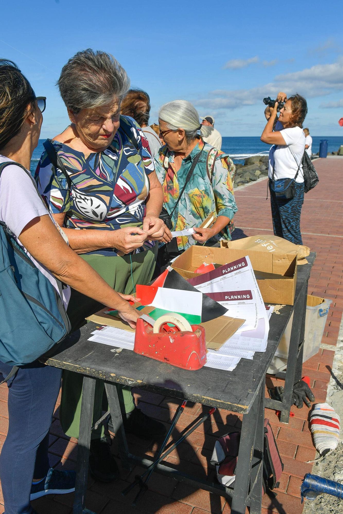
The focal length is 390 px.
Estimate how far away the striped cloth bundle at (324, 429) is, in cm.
237.1
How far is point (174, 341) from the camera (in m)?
1.366
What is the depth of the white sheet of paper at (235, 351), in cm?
142.7
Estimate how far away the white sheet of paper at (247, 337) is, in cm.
150.4
